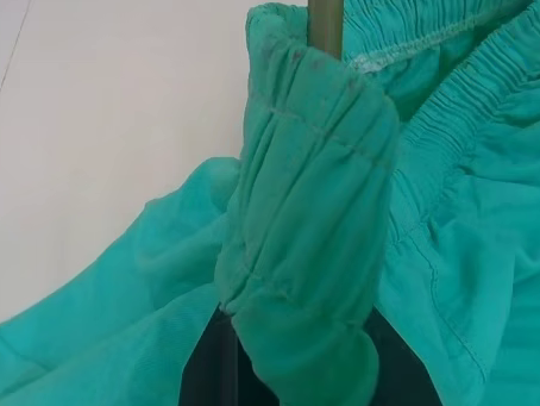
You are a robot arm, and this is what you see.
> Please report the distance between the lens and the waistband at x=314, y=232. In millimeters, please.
57 millimeters
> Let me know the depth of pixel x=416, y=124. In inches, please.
4.9 inches
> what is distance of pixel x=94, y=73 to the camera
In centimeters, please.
30.8 centimeters
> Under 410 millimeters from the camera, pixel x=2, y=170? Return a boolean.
true
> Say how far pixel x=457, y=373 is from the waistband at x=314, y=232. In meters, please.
0.069 meters
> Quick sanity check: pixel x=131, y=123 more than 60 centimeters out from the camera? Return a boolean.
false
